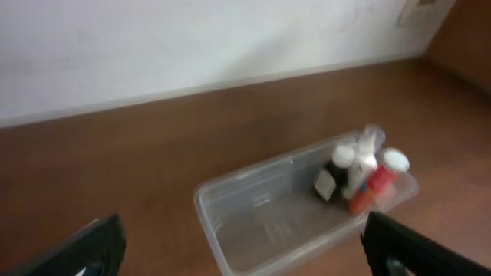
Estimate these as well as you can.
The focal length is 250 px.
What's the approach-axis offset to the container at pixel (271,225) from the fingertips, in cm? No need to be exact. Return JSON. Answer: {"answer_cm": 24}
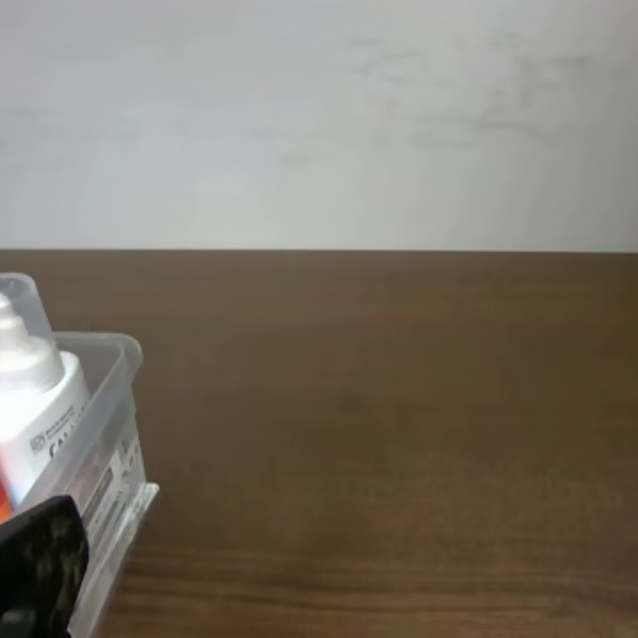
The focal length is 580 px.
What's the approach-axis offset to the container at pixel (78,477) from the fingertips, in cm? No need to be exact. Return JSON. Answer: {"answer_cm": 10}
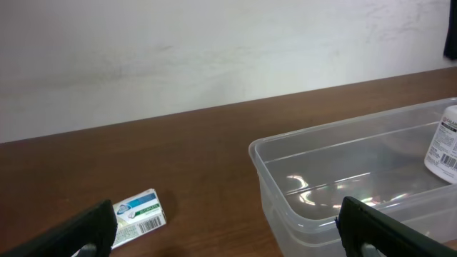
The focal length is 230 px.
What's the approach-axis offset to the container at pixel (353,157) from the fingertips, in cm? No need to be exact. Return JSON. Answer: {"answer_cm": 20}
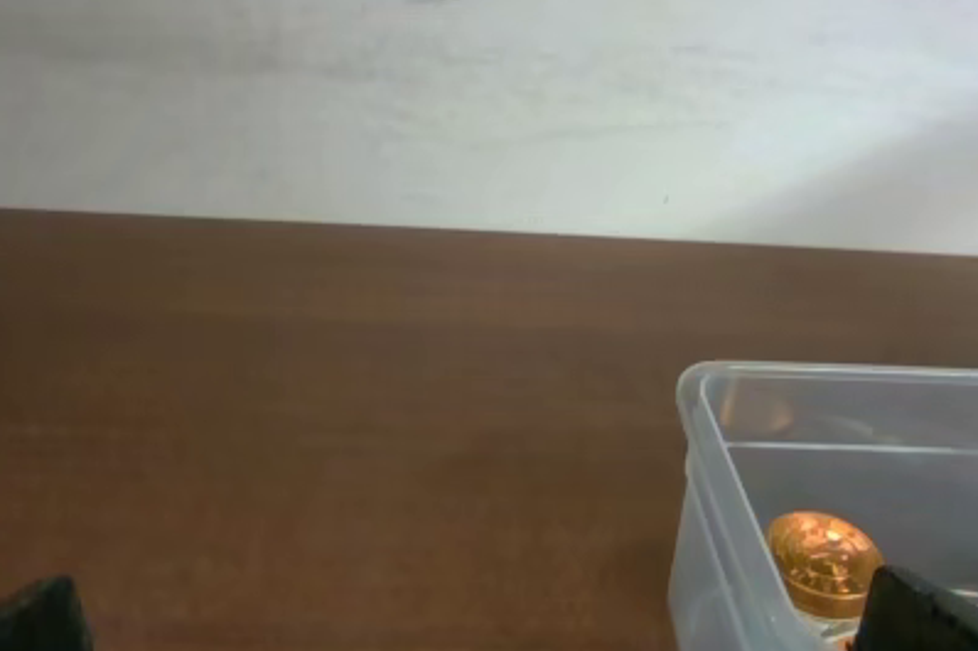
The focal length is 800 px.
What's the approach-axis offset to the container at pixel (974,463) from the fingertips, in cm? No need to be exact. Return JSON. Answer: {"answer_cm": 17}
